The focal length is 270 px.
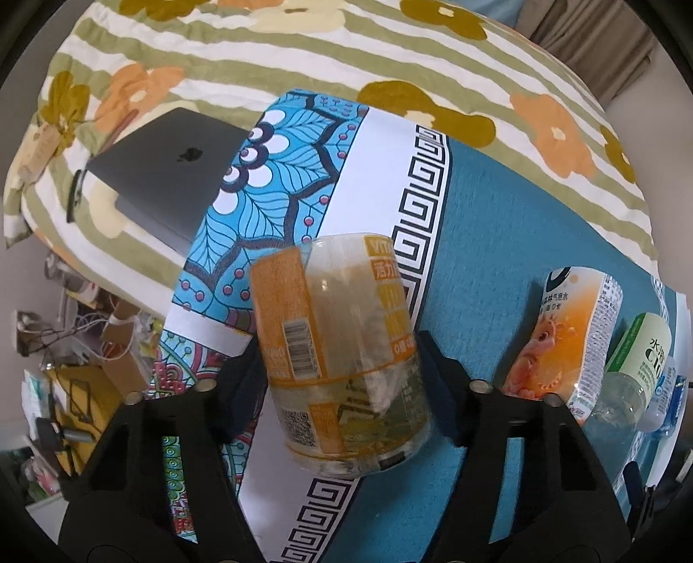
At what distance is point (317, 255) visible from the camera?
84 millimetres

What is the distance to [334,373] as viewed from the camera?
78mm

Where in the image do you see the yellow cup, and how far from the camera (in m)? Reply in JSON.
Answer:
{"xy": [342, 351], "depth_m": 0.079}

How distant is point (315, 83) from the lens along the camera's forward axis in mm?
394

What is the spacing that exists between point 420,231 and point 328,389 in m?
0.103

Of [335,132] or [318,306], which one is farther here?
[335,132]

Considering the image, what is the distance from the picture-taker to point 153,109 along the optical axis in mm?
359

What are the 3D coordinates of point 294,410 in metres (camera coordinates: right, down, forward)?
(-0.017, 0.049, 0.081)

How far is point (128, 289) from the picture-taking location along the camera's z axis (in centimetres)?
35.1

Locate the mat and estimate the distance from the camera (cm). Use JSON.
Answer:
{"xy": [498, 243], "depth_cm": 15.0}

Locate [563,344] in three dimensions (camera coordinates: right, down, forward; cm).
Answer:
(10.8, 3.8, 9.4)

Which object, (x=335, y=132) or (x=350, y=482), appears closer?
(x=350, y=482)

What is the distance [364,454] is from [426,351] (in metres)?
0.045

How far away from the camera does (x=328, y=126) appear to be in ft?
0.509

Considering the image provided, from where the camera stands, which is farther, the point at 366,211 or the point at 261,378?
the point at 366,211

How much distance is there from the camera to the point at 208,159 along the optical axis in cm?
29.4

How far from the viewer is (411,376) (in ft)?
0.285

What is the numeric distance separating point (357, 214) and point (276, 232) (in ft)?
0.147

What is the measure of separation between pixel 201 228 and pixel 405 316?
0.379ft
